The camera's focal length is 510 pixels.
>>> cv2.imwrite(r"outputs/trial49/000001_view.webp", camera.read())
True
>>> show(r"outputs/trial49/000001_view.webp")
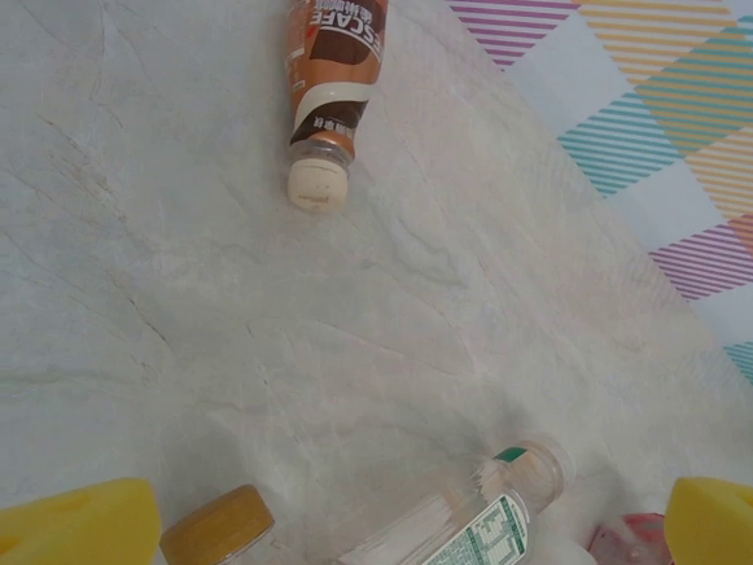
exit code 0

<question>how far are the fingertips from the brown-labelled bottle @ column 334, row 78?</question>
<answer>The brown-labelled bottle @ column 334, row 78 sits 9.9 inches from the gripper's fingertips.</answer>
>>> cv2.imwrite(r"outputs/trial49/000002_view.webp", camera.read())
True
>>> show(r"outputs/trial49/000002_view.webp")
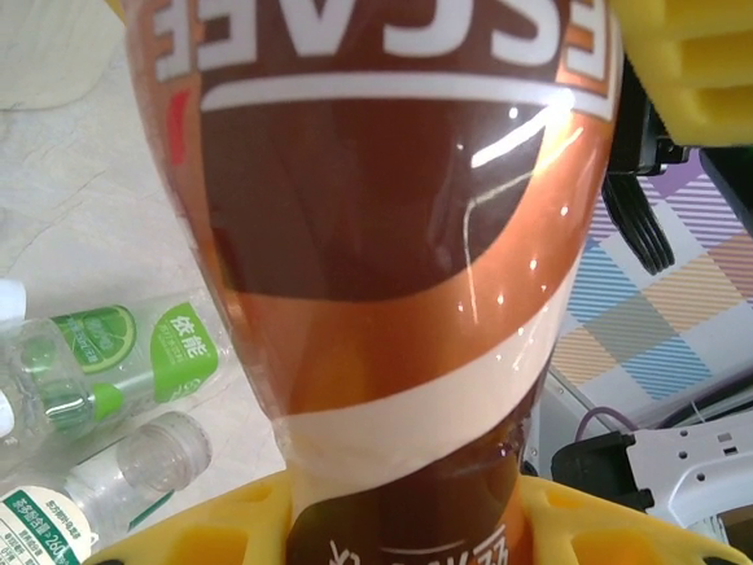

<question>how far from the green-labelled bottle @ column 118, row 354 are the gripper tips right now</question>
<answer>From the fingertips, the distance to the green-labelled bottle @ column 118, row 354 comes to 8.6 inches.</answer>
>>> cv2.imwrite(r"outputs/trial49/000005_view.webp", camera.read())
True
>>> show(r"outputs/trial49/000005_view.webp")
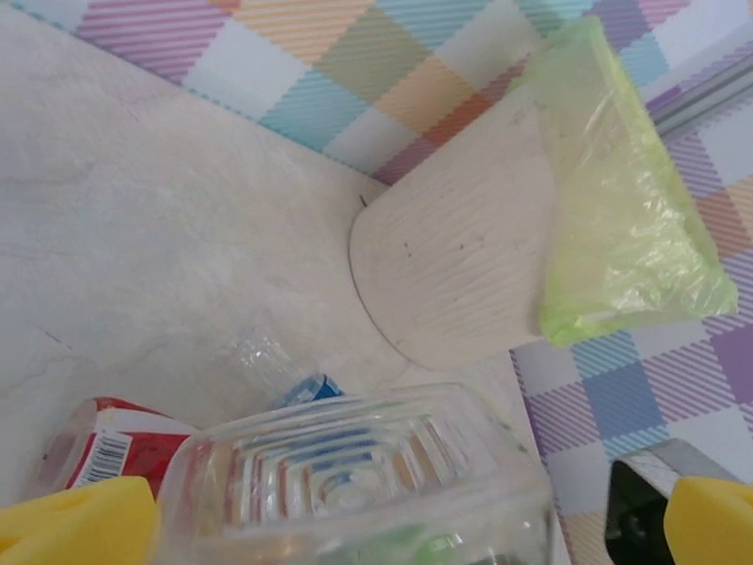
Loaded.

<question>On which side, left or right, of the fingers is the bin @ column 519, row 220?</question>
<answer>Compared with the jaws, the bin @ column 519, row 220 is off to the right.</answer>
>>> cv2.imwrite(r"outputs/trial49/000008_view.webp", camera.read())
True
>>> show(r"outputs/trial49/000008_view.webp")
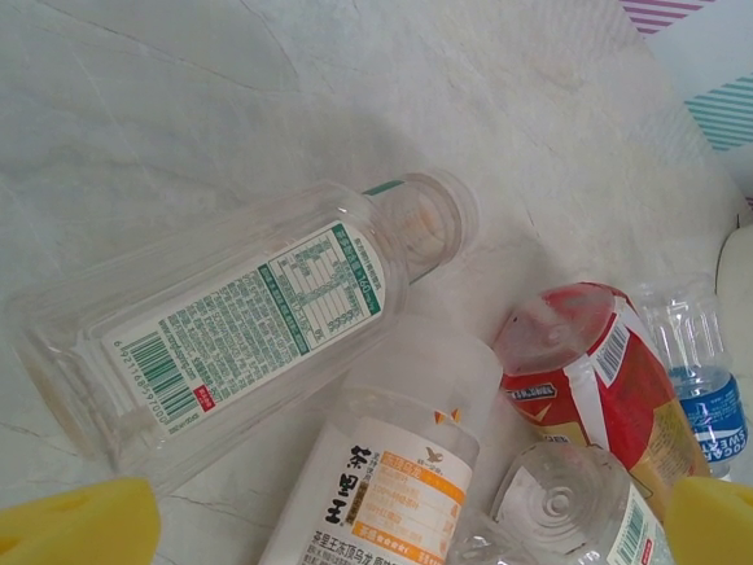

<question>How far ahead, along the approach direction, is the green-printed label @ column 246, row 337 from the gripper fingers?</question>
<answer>Looking down the gripper's axis, the fingertips are behind the green-printed label @ column 246, row 337 by 1.7 inches.</answer>
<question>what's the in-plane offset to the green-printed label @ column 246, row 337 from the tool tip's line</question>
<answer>Pointing the fingers straight at the green-printed label @ column 246, row 337 calls for a shift of 1.6 inches to the left and 0.4 inches up.</answer>
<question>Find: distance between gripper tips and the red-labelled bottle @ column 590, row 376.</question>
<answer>From the fingertips, the distance to the red-labelled bottle @ column 590, row 376 comes to 6.1 inches.</answer>
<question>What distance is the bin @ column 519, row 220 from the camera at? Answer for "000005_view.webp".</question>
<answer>Along the camera's viewing axis, the bin @ column 519, row 220 is 16.5 inches out.</answer>
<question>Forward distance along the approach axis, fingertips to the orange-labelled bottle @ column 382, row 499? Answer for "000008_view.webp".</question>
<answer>Along where the gripper points, the separation between its tips and the orange-labelled bottle @ column 382, row 499 is 1.8 inches.</answer>
